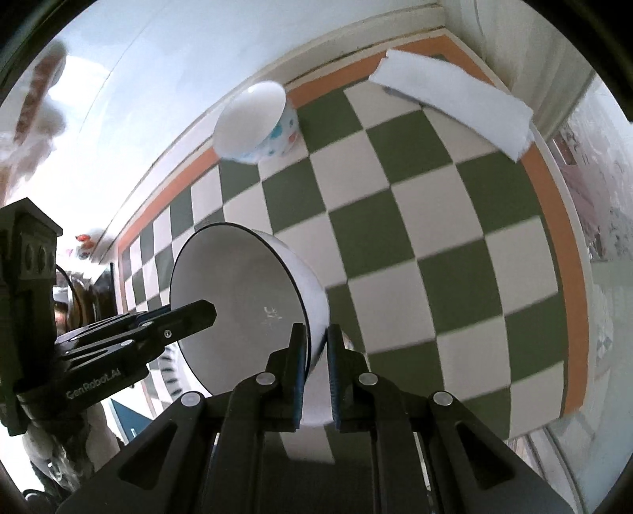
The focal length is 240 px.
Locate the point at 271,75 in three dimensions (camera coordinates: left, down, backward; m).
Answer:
(0.066, -0.288, -0.276)

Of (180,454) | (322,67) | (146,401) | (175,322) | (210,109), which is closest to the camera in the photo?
(180,454)

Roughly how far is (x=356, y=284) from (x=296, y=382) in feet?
0.592

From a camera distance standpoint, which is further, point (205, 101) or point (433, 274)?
point (205, 101)

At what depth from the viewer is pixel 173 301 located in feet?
0.494

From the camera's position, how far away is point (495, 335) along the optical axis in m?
0.186

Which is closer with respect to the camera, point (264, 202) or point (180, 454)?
point (180, 454)

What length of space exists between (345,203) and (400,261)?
0.085 m

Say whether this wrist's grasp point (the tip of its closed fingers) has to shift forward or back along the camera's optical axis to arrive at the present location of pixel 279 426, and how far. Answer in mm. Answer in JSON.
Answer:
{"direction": "back", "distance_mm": 66}

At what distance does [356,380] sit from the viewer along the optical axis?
0.076 meters

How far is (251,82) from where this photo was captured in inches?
11.08

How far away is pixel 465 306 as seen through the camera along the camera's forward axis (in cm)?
20.2

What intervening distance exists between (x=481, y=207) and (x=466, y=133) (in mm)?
85

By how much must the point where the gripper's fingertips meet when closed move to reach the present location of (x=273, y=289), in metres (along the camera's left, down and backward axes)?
(0.029, -0.023, -0.033)

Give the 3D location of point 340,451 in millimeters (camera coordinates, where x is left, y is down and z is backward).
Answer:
(-31, 236, -251)

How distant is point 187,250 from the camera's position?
0.140 m

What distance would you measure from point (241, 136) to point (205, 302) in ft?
0.717

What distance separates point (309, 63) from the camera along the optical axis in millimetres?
264

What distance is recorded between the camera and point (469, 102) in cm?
17.9

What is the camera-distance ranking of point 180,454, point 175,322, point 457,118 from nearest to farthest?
point 180,454 < point 175,322 < point 457,118

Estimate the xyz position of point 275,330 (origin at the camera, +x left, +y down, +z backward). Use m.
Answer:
(0.028, 0.043, -0.166)

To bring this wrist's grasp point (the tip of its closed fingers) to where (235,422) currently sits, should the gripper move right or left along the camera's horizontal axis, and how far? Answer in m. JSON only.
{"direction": "left", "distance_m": 0.023}

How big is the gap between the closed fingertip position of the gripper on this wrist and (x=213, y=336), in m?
0.084

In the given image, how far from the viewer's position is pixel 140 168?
37.4 cm

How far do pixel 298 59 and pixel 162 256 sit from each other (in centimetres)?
42.3

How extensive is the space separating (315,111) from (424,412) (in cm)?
33.2

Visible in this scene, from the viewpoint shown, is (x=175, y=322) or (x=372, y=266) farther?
(x=372, y=266)
